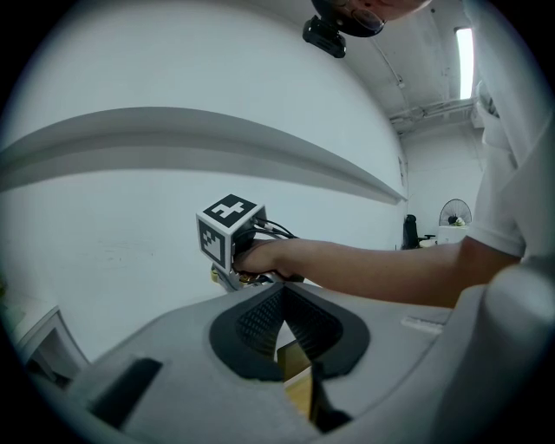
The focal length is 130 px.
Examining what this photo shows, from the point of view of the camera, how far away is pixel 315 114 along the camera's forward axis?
0.56 m

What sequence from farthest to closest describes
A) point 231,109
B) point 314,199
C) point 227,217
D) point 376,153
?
point 376,153 → point 314,199 → point 231,109 → point 227,217

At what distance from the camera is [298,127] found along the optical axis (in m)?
0.50

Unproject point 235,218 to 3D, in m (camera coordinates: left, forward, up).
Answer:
(0.049, 0.146, 0.003)

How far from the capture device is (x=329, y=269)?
0.14m

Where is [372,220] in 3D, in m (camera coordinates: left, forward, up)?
(-1.034, 1.263, 0.006)

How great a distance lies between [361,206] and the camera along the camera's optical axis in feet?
3.60

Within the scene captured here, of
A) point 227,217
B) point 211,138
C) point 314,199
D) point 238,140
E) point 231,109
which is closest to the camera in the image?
point 227,217

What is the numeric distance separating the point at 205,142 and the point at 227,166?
13.8 cm

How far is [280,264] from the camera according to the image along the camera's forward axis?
16.7 centimetres

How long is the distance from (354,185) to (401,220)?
233.3cm

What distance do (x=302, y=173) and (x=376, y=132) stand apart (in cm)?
129.3

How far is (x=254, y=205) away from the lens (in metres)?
0.17

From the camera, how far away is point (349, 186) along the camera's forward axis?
97.3 cm

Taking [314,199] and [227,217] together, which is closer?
[227,217]

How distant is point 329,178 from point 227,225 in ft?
2.81

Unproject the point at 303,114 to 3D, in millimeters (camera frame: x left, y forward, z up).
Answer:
(-121, 515, 511)

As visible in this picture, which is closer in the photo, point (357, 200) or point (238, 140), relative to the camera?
point (238, 140)

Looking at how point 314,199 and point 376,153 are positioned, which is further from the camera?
point 376,153

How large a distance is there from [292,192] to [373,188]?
45.71 inches

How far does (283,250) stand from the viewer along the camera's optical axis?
164mm

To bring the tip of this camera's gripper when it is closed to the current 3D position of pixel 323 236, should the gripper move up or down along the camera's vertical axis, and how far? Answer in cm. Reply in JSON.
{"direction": "down", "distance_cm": 4.5}

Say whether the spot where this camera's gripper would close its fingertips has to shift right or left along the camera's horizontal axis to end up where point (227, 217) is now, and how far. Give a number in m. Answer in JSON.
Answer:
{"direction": "left", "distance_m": 0.067}

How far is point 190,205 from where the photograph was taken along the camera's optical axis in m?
0.45

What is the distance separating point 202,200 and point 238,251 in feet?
1.30

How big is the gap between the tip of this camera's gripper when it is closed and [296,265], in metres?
0.05

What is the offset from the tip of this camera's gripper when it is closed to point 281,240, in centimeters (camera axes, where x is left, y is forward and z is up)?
(0.4, 6.4, 2.7)
